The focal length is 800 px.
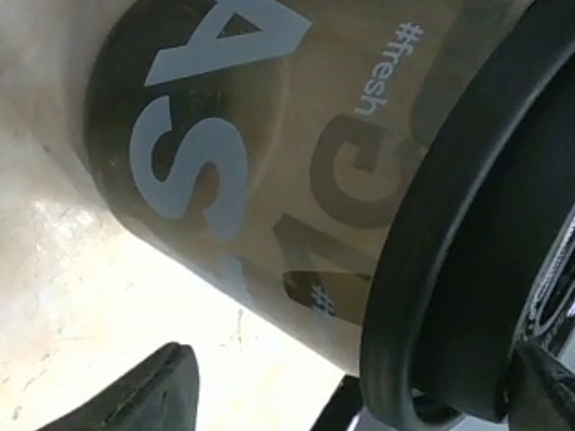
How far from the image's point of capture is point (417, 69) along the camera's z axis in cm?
12.7

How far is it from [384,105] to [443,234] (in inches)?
0.96

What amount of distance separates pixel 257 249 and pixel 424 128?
39 millimetres

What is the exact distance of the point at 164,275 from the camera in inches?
8.78

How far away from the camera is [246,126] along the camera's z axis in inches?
5.66

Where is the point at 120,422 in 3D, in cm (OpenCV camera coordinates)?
(-2.1, 2.7, 10.4)

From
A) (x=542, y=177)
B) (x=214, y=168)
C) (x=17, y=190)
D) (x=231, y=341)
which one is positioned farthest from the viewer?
(x=231, y=341)

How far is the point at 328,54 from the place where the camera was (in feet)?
0.454

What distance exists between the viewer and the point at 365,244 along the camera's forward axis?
125 mm

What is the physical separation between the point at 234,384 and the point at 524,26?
18.1 centimetres

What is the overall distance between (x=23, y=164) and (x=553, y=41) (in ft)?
0.363

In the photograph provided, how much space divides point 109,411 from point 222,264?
49 millimetres

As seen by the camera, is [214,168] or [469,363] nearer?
[469,363]

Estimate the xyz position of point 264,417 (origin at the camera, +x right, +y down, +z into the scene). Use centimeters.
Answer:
(-0.8, 7.6, 29.6)

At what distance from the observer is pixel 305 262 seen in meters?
0.134

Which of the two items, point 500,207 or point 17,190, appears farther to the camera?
point 17,190

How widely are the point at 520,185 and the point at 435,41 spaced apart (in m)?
0.028

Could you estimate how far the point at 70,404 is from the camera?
208 millimetres

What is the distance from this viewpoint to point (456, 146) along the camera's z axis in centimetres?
11.6

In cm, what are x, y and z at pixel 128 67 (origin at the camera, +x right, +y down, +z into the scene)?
(-3.3, -3.1, 17.1)

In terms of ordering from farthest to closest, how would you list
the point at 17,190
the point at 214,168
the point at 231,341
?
the point at 231,341, the point at 17,190, the point at 214,168

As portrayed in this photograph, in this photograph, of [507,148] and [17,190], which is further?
[17,190]

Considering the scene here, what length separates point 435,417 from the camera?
13.9cm
